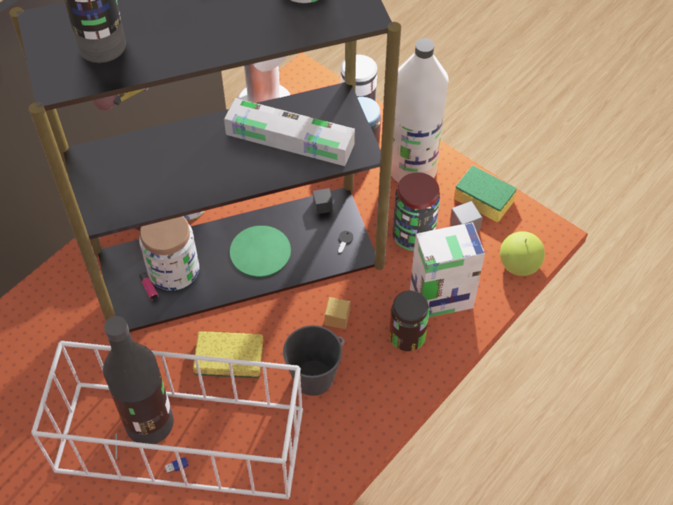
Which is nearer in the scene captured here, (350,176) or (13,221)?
(350,176)

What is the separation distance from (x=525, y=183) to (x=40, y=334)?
1.627m

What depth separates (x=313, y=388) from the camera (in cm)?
161.8

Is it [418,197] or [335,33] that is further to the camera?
[418,197]

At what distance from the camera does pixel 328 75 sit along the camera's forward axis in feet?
6.686

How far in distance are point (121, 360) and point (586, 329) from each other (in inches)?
61.50

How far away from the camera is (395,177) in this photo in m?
1.886

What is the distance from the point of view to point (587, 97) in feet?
10.230

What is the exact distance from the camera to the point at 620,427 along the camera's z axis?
251.7cm

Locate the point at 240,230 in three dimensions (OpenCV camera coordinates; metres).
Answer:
(-0.167, -0.039, 1.819)

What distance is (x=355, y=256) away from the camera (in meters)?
1.788

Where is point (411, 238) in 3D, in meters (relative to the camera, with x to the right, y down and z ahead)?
(0.127, -0.024, 1.767)

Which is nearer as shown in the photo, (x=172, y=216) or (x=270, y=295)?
(x=172, y=216)

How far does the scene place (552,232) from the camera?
5.995 ft

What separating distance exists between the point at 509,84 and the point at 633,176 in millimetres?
476

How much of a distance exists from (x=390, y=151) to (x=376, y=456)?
466mm

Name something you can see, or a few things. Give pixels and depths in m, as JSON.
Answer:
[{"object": "bottle", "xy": [136, 386], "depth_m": 1.447}, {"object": "sponge", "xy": [485, 193], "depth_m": 1.827}]

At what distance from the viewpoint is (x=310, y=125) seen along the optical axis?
1.546 m
